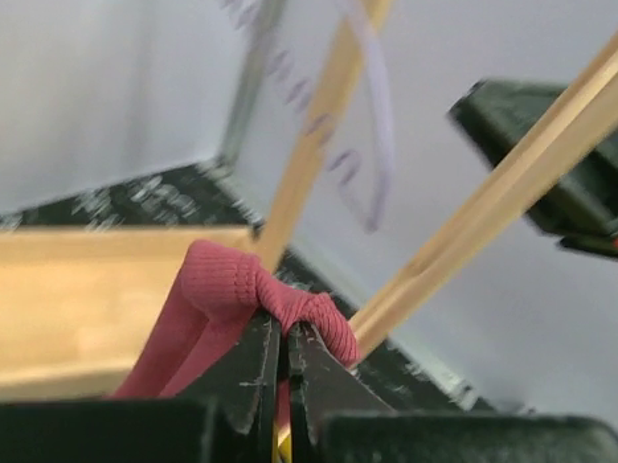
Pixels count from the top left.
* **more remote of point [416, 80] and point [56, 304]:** Point [416, 80]
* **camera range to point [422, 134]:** 81 centimeters
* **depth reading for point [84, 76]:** 72 centimeters
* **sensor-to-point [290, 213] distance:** 66 centimeters
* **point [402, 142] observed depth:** 83 centimeters
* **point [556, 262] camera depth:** 74 centimeters
